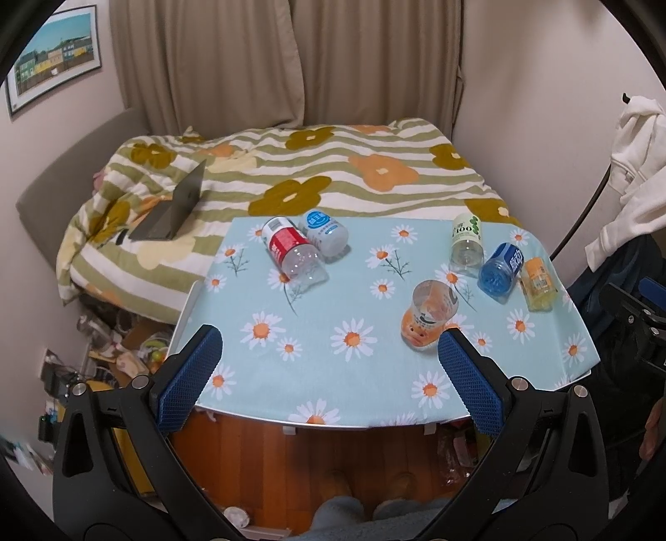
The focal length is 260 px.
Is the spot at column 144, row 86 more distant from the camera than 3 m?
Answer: no
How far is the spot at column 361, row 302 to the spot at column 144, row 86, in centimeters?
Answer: 184.8 cm
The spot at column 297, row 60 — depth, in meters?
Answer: 1.081 m
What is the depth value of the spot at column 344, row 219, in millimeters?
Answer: 531 mm
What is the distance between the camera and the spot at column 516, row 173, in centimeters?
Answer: 87.2 cm
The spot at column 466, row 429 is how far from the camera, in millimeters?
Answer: 720 mm
